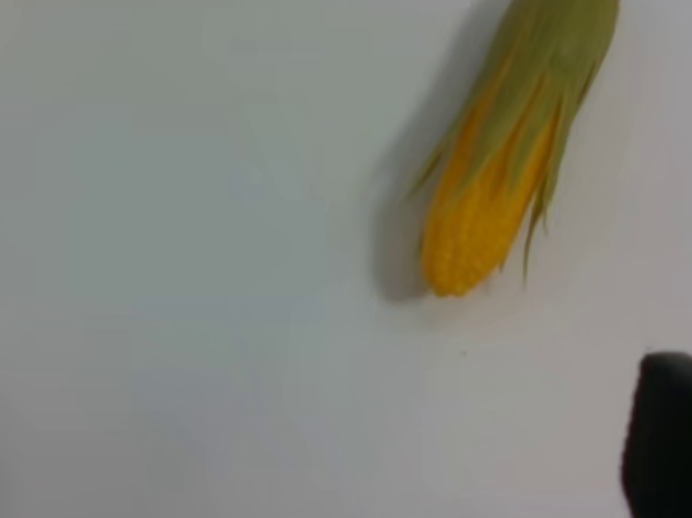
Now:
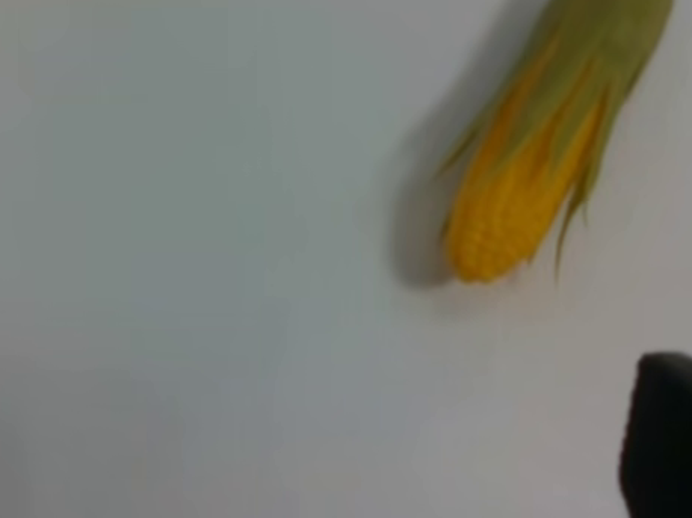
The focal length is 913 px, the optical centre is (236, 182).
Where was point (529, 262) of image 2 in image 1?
[500, 269]
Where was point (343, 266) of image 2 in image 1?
[328, 287]
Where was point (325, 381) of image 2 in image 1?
[318, 398]
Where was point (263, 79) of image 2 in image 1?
[241, 113]
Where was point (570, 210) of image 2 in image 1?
[533, 219]
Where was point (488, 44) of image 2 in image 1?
[450, 62]
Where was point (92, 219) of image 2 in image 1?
[91, 263]
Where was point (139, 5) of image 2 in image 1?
[119, 52]
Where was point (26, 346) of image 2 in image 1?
[40, 389]
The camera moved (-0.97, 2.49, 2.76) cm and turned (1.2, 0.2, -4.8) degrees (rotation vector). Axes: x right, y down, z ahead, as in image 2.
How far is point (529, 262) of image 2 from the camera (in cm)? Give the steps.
Same point in image 1: (500, 269)
Lens distortion: small
Corrected for the turn = (500, 269) rotated by (-1.2, -0.2, 4.8) degrees = (488, 310)
Shift in y = 310 - 262 = 48 px
Pixels from centre = 310 - 182 = 128 px
Depth = (focal length · move down - pixels from centre · move ahead) / shift = (913 · 2.49 - 128 · 2.76) / 48 = (2273.37 - 353.28) / 48 = 1920.09 / 48 = 40.0 cm
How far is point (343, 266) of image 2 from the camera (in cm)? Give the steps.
Same point in image 1: (328, 287)
Lens distortion: small
Corrected for the turn = (328, 287) rotated by (-1.2, -0.2, 4.8) degrees = (315, 314)
Shift in y = 314 - 266 = 48 px
Pixels from centre = 314 - 182 = 132 px
Depth = (focal length · move down - pixels from centre · move ahead) / shift = (913 · 2.49 - 132 · 2.76) / 48 = (2273.37 - 364.32) / 48 = 1909.05 / 48 = 39.8 cm
